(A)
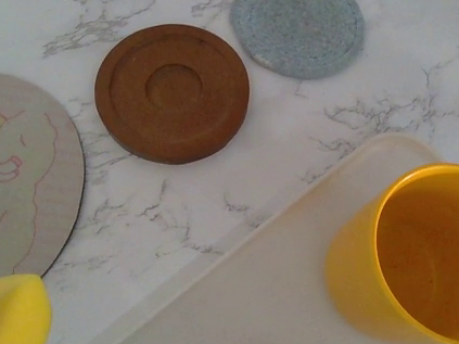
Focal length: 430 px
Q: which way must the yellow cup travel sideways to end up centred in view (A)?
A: Left.
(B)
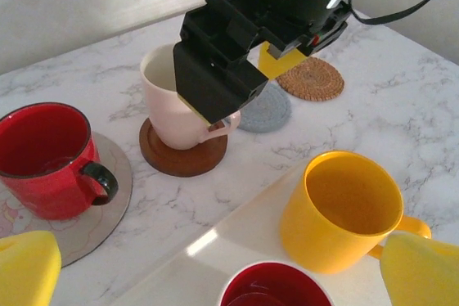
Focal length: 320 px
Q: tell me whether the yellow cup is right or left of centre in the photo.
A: Right.
